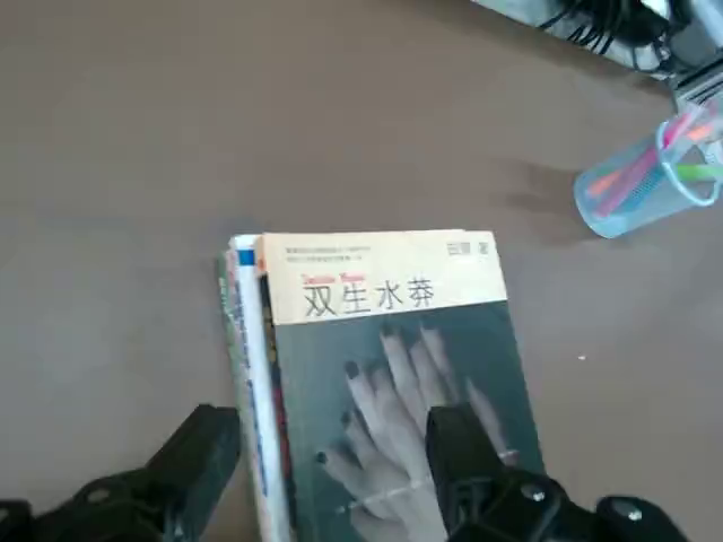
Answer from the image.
Depth reading at pixel x=85, y=468? Close to 22.0 cm.
Report the depth value at pixel x=136, y=85. Around 28.8 cm.
please estimate depth for pixel x=548, y=465 Depth: 35.6 cm.
What is the distance between the camera and pixel x=94, y=26? 28.6 cm.
ok so pixel x=50, y=402 and pixel x=681, y=496, which one is further away from the camera in this shot Pixel x=681, y=496, I'd say.
From pixel x=430, y=146, how far is pixel x=85, y=468? It comes to 34.5 cm.
